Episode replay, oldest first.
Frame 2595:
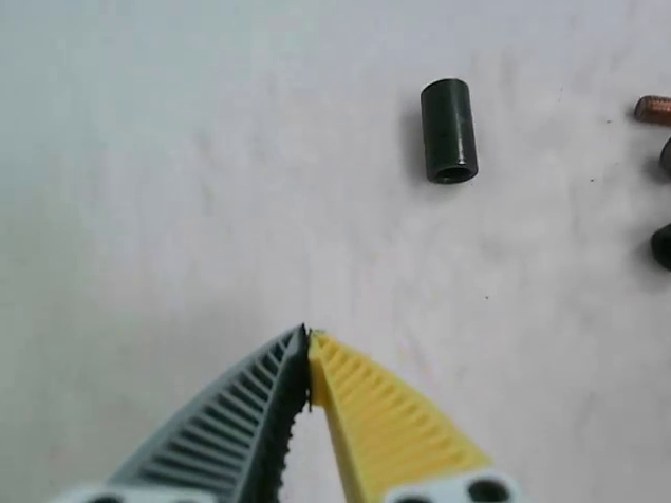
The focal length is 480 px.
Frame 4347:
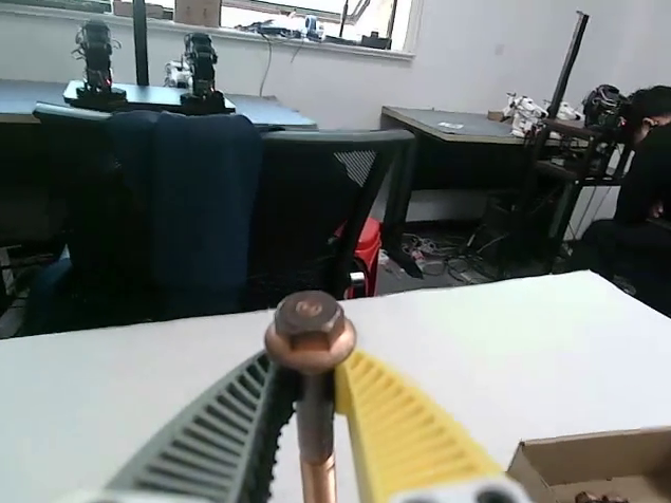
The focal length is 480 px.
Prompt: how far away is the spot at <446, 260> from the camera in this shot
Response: roughly 247cm

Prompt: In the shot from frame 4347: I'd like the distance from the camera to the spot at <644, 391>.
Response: roughly 58cm

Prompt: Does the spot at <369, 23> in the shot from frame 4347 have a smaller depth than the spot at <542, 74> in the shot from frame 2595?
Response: no

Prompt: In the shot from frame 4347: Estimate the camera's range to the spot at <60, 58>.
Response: roughly 206cm

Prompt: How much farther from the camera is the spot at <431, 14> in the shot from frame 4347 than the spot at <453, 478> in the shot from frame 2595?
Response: 237cm

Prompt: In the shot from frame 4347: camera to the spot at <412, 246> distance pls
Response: roughly 259cm

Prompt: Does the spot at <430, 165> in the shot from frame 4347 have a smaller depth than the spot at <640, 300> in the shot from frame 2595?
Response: no

